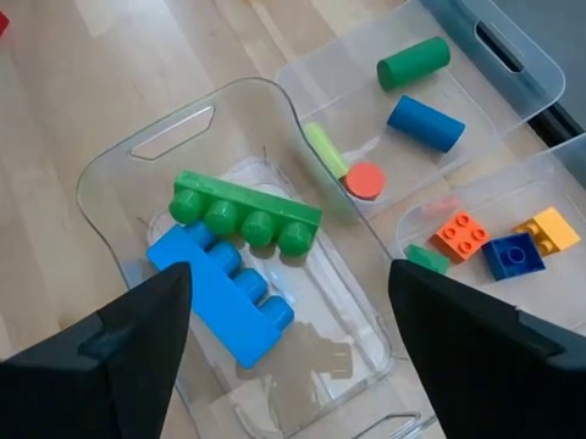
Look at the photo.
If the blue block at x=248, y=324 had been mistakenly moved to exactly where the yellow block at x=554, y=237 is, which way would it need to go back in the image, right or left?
left
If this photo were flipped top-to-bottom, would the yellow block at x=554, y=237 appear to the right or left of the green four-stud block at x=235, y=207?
right
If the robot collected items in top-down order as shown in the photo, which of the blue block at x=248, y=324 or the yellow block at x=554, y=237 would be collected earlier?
the yellow block
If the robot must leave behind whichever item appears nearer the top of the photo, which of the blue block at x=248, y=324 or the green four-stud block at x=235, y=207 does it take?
the blue block
